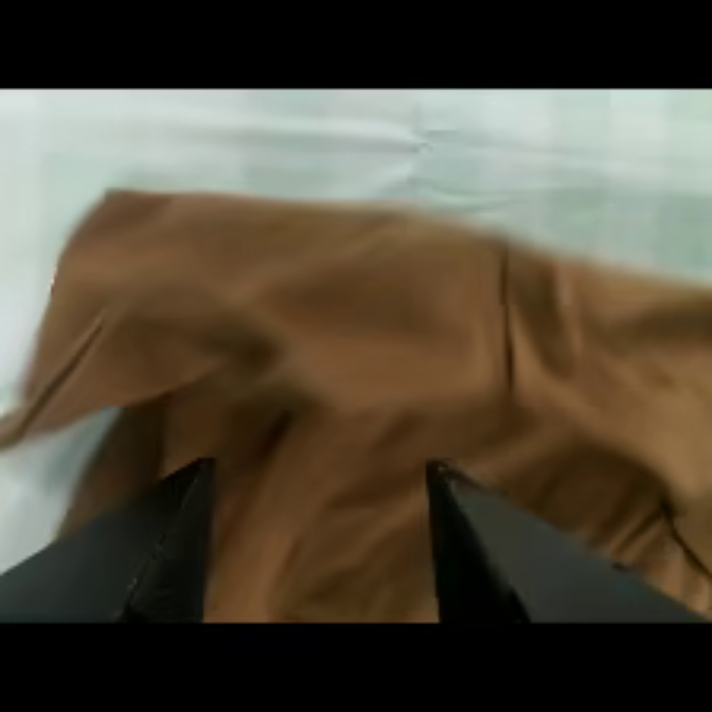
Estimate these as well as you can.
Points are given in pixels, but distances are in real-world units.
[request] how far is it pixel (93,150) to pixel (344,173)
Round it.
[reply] In the real scene, pixel (93,150) and pixel (344,173) are separated by 10 cm, point to point.
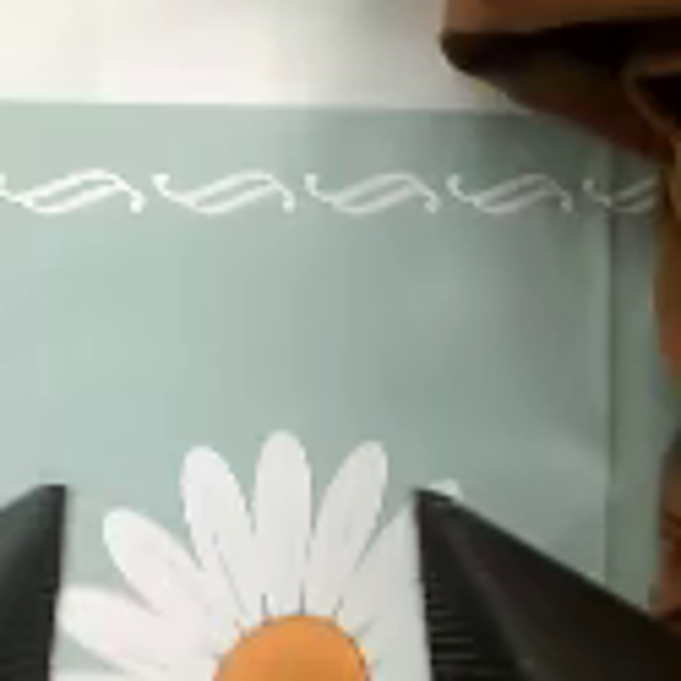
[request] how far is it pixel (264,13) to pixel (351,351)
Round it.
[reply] In the real scene, pixel (264,13) and pixel (351,351) are separated by 8 cm, point to point.
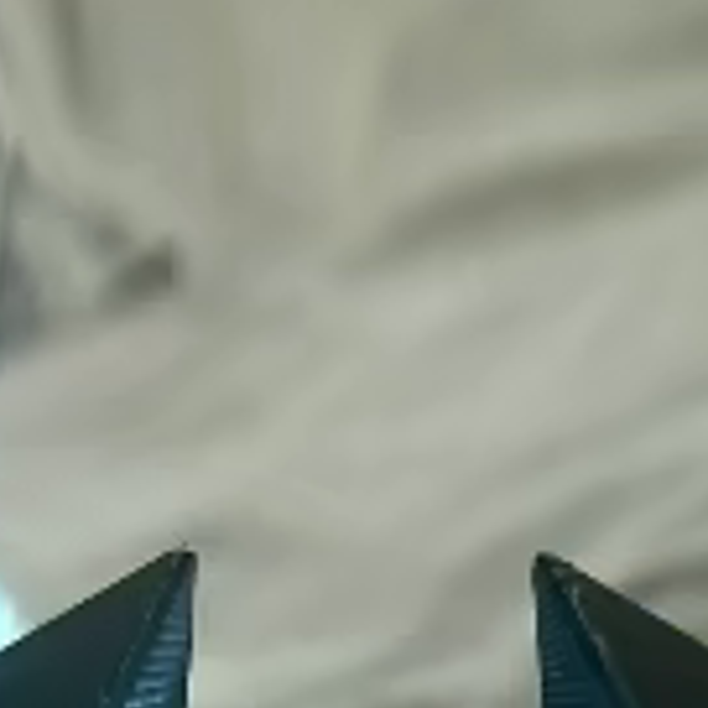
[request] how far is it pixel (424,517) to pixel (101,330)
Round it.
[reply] In the real scene, pixel (424,517) and pixel (101,330) are separated by 10 cm, point to point.
